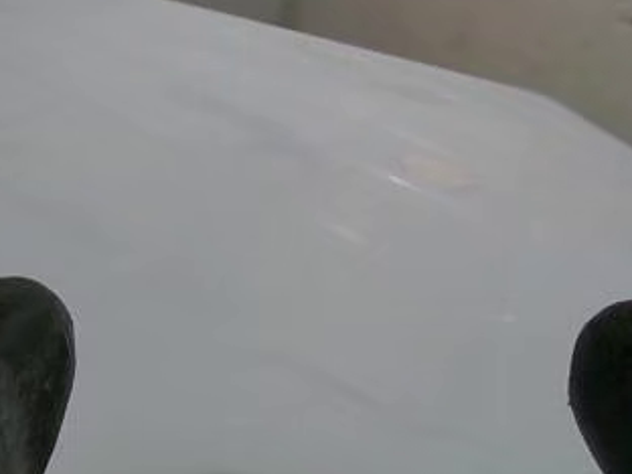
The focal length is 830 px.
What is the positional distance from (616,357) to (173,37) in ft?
1.90

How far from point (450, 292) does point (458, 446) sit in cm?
11.0

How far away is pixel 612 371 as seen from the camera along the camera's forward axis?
0.10 metres

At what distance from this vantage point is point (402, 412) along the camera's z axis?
0.24 m

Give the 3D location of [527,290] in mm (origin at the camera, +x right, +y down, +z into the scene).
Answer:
(95, 24, 371)

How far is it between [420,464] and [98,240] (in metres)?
0.13

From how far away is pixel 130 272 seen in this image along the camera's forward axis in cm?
26.3

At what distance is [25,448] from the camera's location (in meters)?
0.08

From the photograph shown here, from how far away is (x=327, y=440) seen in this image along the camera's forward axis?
21.6 centimetres

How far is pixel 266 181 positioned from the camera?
391mm

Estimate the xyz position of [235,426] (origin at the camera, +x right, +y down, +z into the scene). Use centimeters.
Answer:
(-2.0, 4.8, 20.8)

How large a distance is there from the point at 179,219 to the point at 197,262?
0.04m

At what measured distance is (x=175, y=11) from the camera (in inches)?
27.95

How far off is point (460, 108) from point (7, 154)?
52.1 centimetres

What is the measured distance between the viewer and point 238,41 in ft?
2.31

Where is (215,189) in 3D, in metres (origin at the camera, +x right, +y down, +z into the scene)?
(-0.043, -0.021, 0.360)

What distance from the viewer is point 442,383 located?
10.48 inches

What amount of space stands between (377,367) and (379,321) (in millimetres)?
33
